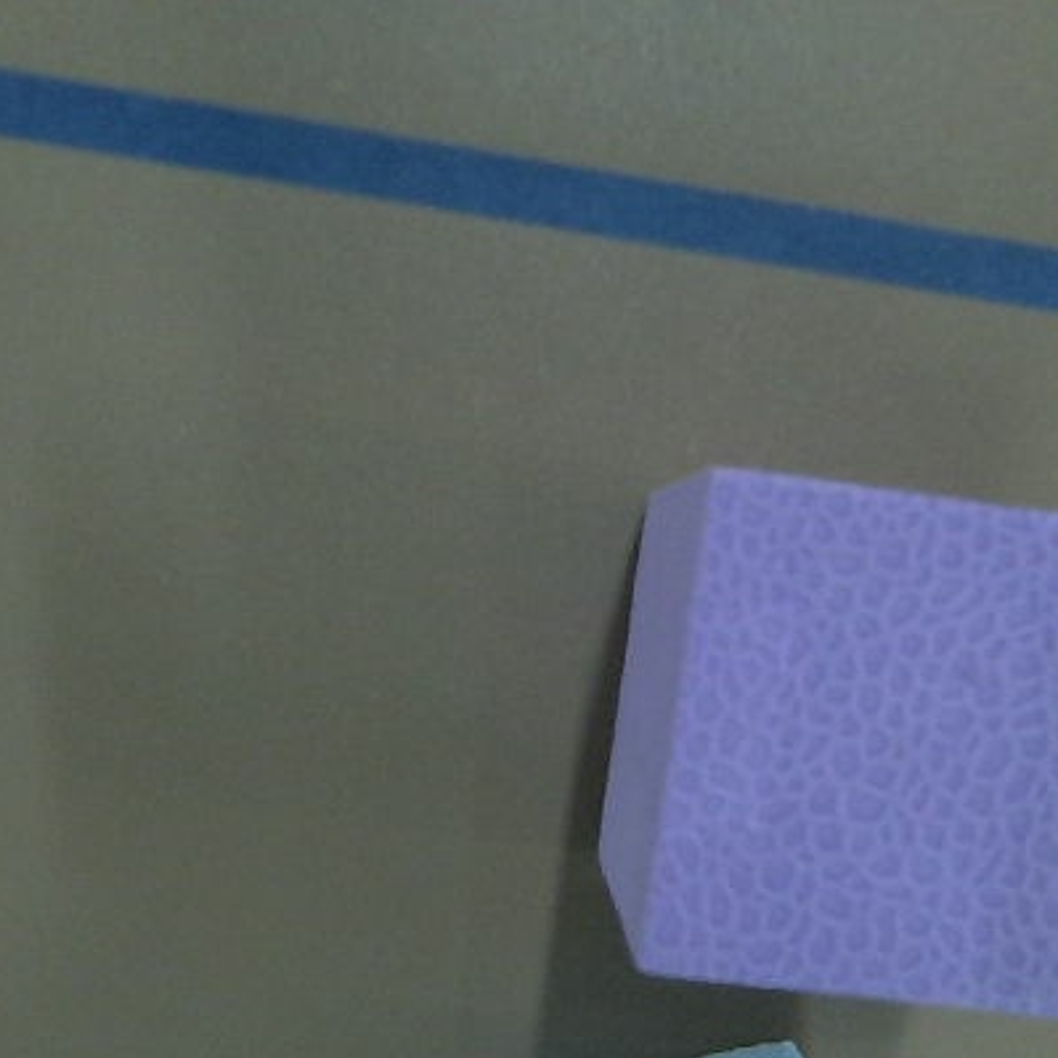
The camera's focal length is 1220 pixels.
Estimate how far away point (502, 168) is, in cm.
19.7
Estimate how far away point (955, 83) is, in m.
0.199
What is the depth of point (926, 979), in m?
0.148
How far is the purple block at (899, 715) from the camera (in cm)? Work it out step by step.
Physical size ≈ 6.0 cm
Edges: (862, 994), (928, 498)
Apparent size = √((928 - 862)² + (994 - 498)²) = 500 px
Depth = focal length · physical size / apparent size = 1220 · 6.0 / 500 = 14.6 cm
